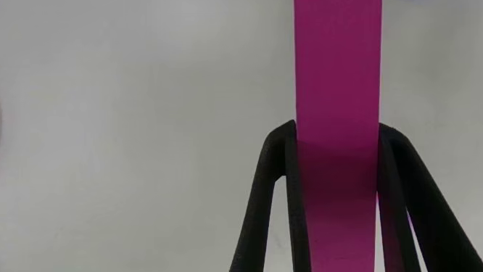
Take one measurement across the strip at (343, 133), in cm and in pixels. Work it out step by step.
Real size: about 2.0 cm
Edges: (296, 133), (378, 133)
Size in the image = 378 - 296 = 82 px
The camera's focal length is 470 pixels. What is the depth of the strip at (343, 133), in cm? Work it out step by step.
Depth = focal length * real size / size in the image = 470 * 2.0 / 82 = 11.5 cm
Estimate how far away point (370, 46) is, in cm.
11.0
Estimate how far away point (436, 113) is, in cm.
20.8
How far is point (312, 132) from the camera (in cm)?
11.6
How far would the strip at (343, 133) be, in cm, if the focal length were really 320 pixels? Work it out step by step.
Depth = focal length * real size / size in the image = 320 * 2.0 / 82 = 7.8 cm
